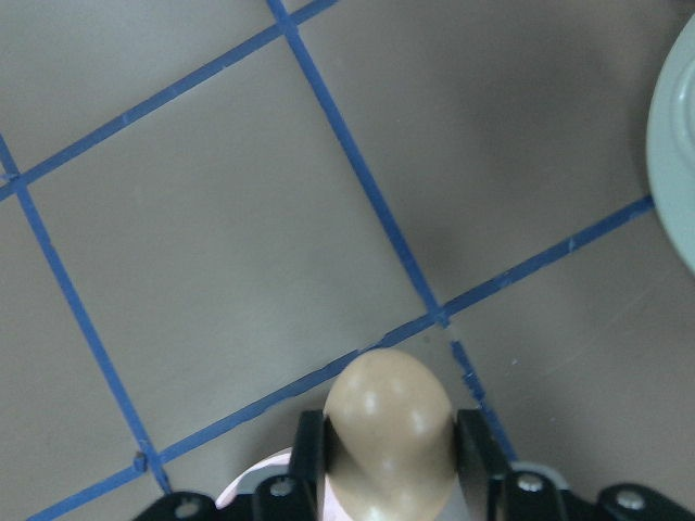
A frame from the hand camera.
Q: How far away from the viewer does the point at <399, 24> sit?
A) 2525 millimeters
B) 691 millimeters
C) 362 millimeters
D) 1321 millimeters
A: C)
Q: Along the viewing direction, how far away is the point at <363, 313>?
A) 244 millimeters
B) 367 millimeters
A: B)
Q: Guess how far the point at <425, 53> is from the lens.
A) 165 millimeters
B) 360 millimeters
A: B)
Q: How much distance separates the camera from the point at <97, 125>?
A) 1991 millimeters
B) 663 millimeters
C) 382 millimeters
D) 1149 millimeters
A: C)
Q: What's the depth of the point at <252, 491> in this frame?
A) 63 millimeters
B) 116 millimeters
A: B)
